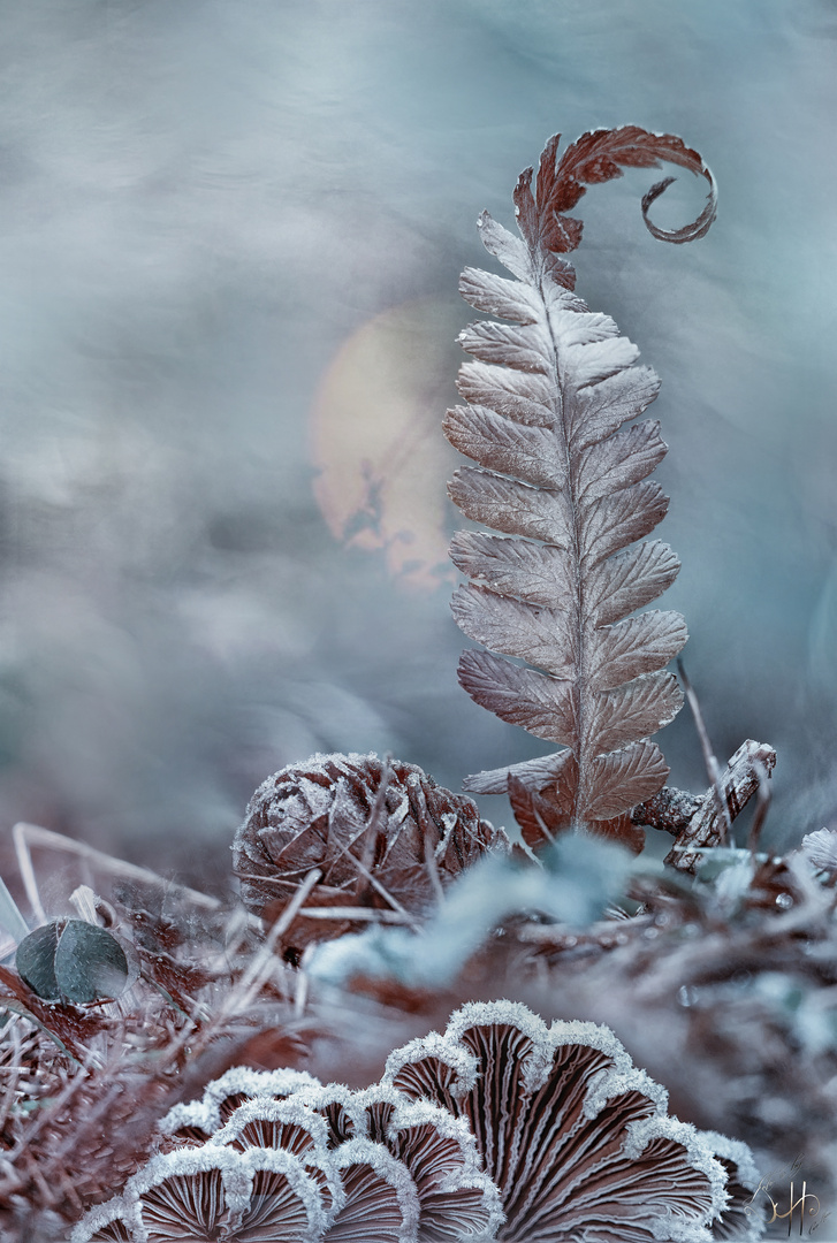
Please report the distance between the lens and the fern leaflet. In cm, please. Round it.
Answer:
Around 14 cm
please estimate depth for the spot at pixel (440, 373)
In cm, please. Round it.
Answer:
Around 15 cm
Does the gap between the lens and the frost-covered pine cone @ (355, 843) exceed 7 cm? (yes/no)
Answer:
Yes
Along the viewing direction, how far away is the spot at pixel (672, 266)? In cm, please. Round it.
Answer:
Around 15 cm
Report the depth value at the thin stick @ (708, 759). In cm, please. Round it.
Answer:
Around 15 cm
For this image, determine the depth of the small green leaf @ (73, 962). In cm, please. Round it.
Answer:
Around 13 cm
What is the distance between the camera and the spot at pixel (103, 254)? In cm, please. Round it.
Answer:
Around 15 cm
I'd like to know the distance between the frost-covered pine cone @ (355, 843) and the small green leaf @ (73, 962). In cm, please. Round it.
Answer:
Around 3 cm
